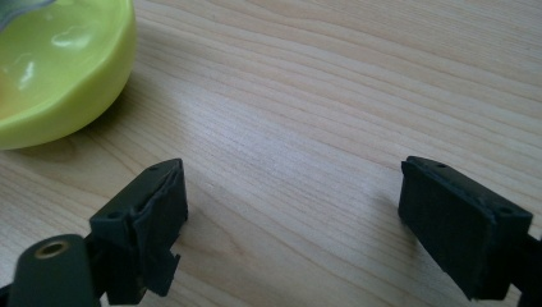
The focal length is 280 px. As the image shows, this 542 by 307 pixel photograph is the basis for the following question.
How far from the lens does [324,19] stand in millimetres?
157

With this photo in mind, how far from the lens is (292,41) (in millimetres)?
148

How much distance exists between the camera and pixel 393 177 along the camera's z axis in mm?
110

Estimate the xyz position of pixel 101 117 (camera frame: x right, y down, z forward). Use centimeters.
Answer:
(-7.7, -1.6, 12.6)

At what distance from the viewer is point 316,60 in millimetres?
141

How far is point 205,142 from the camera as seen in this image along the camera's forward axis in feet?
0.388

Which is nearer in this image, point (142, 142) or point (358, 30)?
point (142, 142)

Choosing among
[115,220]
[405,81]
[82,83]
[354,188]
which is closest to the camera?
[115,220]

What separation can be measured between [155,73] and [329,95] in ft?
0.283

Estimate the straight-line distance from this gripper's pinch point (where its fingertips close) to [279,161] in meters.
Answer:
0.006

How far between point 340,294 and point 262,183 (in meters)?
0.047

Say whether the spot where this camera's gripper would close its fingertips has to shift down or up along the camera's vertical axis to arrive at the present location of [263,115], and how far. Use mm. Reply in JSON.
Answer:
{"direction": "up", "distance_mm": 23}

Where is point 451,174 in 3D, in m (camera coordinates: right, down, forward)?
(0.047, 0.006, 0.072)

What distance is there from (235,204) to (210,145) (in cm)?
2.9

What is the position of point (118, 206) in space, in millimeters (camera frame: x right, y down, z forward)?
(-34, 12, 61)

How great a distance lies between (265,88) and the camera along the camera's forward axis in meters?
0.133

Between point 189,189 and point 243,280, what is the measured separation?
39 mm

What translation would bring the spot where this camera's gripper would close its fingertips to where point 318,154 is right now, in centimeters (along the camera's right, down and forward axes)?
(1.1, -0.6, 0.3)

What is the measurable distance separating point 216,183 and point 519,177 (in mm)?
120

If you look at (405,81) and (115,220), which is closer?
(115,220)

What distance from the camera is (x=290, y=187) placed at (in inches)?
4.25

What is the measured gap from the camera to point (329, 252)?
96 mm

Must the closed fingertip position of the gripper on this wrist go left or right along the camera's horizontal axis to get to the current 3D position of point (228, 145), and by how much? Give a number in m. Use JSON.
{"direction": "left", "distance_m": 0.027}

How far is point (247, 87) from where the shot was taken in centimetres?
13.3

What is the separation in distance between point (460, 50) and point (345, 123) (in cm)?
8.1

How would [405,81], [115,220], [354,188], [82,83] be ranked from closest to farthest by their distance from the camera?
[115,220]
[82,83]
[354,188]
[405,81]

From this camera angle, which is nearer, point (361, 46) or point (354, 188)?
point (354, 188)
